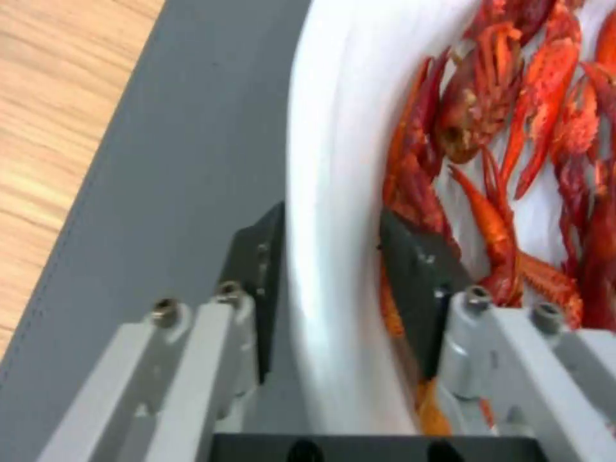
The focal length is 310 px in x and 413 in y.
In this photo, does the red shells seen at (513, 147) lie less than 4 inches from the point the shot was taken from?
no
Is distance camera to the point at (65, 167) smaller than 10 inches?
yes
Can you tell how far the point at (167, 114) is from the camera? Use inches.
~6.5 inches
